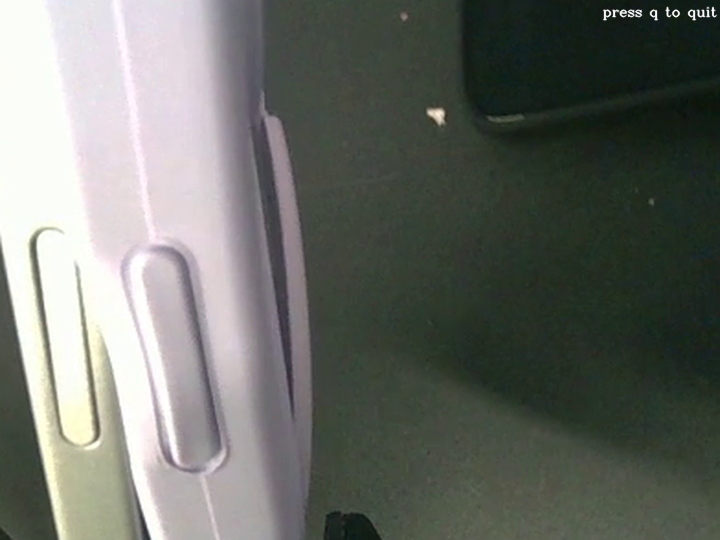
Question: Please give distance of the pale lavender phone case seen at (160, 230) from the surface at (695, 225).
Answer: 16.7 cm

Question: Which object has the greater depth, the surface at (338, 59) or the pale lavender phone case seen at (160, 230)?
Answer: The surface at (338, 59)

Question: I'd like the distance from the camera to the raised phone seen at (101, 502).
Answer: 5.7 cm

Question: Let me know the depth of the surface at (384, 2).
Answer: 24.0 cm

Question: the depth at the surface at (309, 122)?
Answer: 24.8 cm

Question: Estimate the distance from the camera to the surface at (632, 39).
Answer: 19.6 cm

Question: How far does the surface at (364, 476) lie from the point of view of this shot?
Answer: 21.9 cm

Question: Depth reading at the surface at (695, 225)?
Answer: 18.4 cm

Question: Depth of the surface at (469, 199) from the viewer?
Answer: 21.5 cm

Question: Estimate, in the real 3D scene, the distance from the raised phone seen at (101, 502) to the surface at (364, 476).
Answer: 16.9 cm

